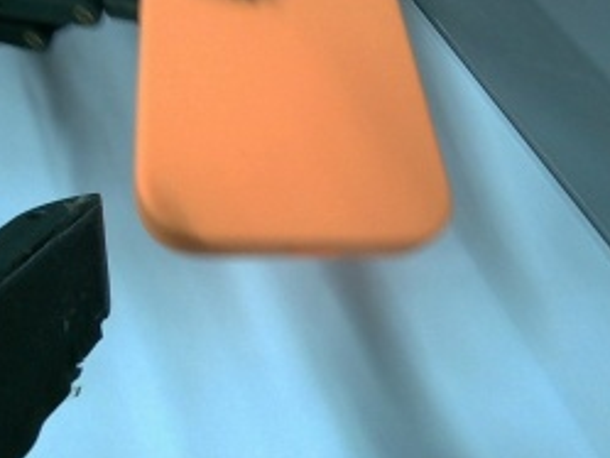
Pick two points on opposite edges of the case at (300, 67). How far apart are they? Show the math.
True size ≈ 6.9 cm
Endpoints: (138, 67), (415, 67)
Apparent size = 415 − 138 = 277 px
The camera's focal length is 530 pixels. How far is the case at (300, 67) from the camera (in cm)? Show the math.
Depth = focal length × true size / apparent size = 530 × 6.9 / 277 = 13.2 cm
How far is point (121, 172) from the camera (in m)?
0.211
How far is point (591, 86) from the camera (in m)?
0.199
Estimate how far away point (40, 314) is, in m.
0.068
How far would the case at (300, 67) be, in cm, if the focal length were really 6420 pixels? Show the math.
Depth = focal length × true size / apparent size = 6420 × 6.9 / 277 = 159.9 cm
